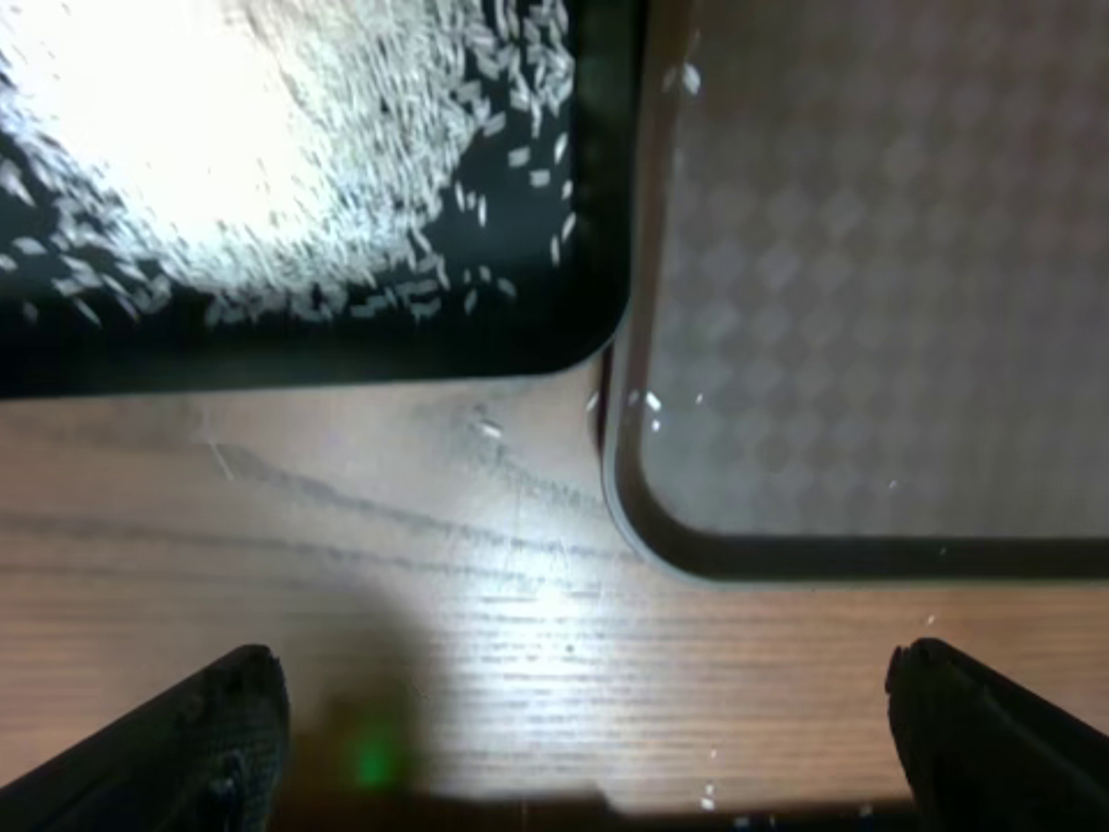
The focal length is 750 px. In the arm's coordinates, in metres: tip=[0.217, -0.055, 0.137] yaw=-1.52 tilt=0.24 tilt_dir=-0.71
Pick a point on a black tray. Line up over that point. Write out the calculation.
Black tray: pixel (527, 333)
Where the gripper would land: (502, 393)
Error right in the picture ≈ 0.007 m
Error up in the picture ≈ 0.020 m
Picture right, in the arm's axes = (cos(yaw), sin(yaw)) = (cos(-1.52), sin(-1.52)) = (0.051, -0.999)
Picture up, in the arm's axes = (-sin(yaw), cos(yaw)) = (0.999, 0.051)
Move = error right × picture right + error up × picture up = 0.007 × (0.051, -0.999) + 0.020 × (0.999, 0.051) = (0.020, -0.006) m
Target = tip + move = (0.217, -0.055) + (0.020, -0.006) = (0.237, -0.061) m
Distance to move = √(0.020² + (-0.006)²) = 0.021 m
Lined up already (within 0.02 m)? 0.021 ≥ 0.02, so no
